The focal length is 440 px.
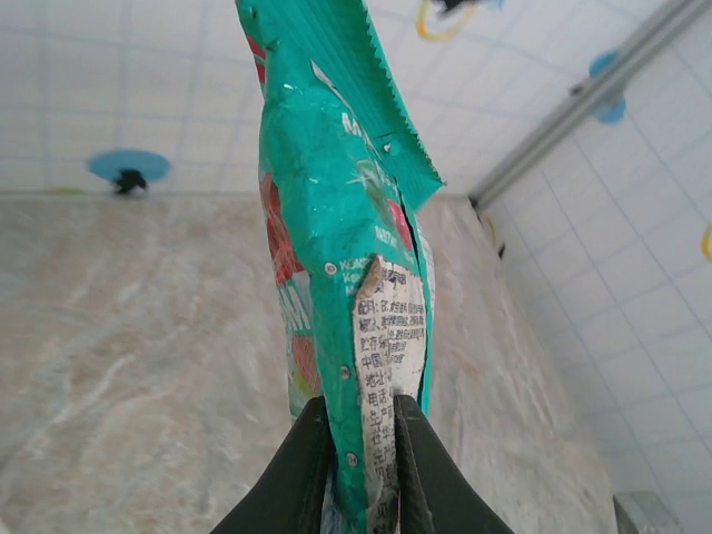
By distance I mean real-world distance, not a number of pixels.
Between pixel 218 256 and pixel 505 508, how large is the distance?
1.582 ft

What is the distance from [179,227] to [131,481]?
0.29 metres

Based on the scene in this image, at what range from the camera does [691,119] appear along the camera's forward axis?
591mm

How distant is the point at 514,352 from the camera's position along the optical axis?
0.69 metres

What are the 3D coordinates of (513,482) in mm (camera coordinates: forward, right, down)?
(572, 210, 282)

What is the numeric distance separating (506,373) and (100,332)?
21.57 inches

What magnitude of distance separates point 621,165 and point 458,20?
0.37 m

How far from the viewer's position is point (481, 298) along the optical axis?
0.72 m

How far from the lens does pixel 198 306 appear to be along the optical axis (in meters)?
0.50

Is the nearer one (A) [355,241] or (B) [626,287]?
(A) [355,241]

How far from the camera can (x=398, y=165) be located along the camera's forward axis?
118 mm

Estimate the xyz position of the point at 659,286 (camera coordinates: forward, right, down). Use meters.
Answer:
(0.639, 0.451, 0.026)

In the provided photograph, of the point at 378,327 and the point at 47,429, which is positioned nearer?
the point at 378,327

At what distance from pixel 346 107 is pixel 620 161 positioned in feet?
2.37

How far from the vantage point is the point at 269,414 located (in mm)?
476

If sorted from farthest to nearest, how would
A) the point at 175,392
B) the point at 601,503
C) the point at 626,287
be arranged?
the point at 626,287, the point at 601,503, the point at 175,392

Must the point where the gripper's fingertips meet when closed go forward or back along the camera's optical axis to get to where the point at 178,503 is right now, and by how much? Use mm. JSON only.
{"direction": "forward", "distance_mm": 303}

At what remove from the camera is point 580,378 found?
0.75 meters

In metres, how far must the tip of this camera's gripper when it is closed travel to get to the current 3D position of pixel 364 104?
0.07

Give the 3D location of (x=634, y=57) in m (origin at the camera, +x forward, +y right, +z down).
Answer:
(0.618, 0.402, -0.304)

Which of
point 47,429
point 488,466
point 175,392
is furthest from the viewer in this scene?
point 488,466

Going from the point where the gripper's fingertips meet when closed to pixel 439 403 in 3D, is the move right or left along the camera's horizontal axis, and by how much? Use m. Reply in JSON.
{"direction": "right", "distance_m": 0.113}

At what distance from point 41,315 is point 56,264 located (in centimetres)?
5.9

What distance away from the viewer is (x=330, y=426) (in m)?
0.08

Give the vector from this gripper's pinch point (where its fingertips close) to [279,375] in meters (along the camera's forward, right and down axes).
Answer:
(0.407, -0.088, 0.090)

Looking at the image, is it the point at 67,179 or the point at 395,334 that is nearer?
the point at 395,334

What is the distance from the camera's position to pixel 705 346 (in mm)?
597
